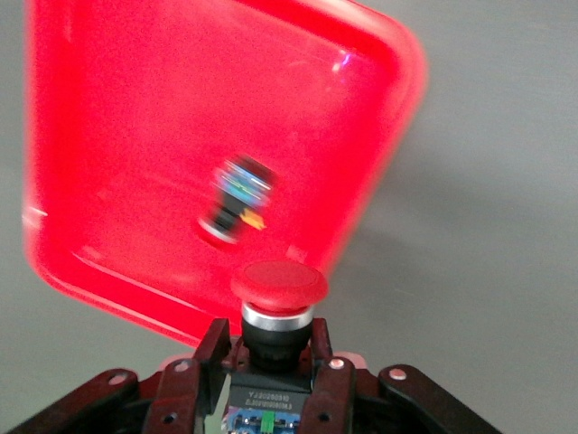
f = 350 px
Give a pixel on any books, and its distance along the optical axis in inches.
No books visible
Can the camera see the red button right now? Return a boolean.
True
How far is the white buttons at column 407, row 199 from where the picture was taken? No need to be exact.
Not in this picture
